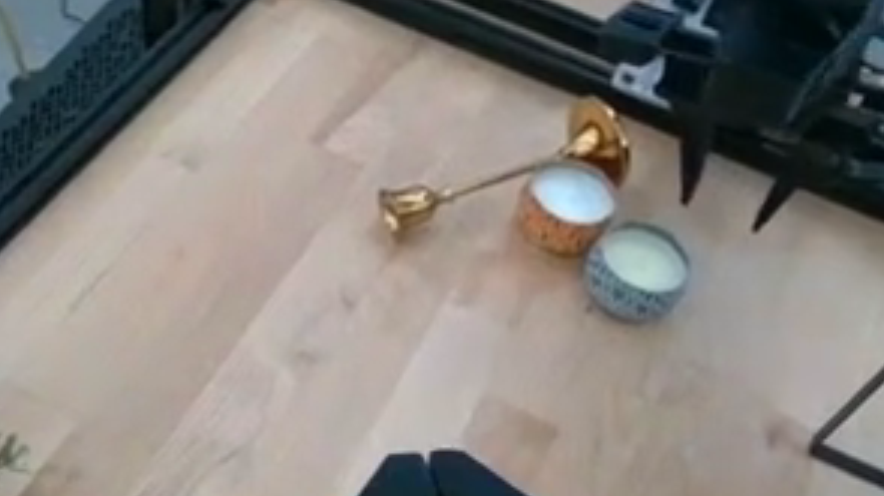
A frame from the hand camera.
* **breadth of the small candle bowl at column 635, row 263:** 59 mm
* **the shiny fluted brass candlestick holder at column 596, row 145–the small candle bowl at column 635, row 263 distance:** 91 mm
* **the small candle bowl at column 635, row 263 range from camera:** 609 mm
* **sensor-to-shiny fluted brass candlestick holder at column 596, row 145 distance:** 648 mm
